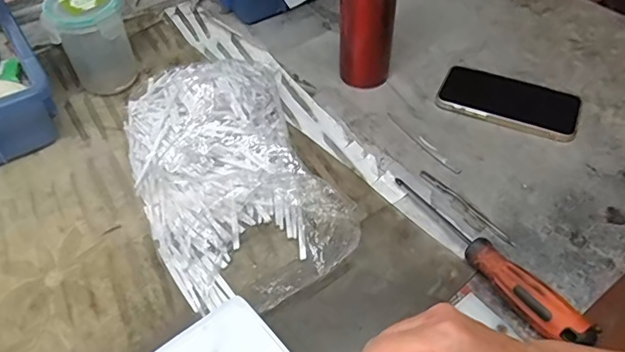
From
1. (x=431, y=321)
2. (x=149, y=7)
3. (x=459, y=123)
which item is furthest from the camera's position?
(x=149, y=7)

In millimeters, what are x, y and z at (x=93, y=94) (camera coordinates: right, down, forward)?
(-257, -95, 569)

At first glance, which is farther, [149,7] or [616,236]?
[149,7]

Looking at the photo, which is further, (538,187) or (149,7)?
(149,7)

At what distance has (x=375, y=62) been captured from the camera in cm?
55.7

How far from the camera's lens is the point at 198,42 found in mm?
640

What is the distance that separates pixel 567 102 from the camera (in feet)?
1.742

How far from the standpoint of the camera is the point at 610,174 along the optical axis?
473mm

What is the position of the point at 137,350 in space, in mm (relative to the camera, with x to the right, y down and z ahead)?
(-133, 133, 371)

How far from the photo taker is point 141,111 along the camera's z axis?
49.2 centimetres

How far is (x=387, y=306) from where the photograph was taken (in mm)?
389

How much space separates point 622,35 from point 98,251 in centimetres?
65.9

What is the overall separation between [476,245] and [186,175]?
260 millimetres

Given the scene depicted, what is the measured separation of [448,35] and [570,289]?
36.4 centimetres

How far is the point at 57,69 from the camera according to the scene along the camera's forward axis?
0.599m

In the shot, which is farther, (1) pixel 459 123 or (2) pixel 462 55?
(2) pixel 462 55

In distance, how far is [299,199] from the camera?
16.95 inches

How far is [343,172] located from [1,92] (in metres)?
0.394

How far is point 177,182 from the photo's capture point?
44.6 cm

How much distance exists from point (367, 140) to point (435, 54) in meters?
0.177

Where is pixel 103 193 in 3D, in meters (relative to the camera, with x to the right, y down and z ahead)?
(-0.204, 0.017, 0.473)

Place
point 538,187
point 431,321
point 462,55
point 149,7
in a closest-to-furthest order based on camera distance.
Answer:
point 431,321
point 538,187
point 462,55
point 149,7

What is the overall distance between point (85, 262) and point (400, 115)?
1.149 feet
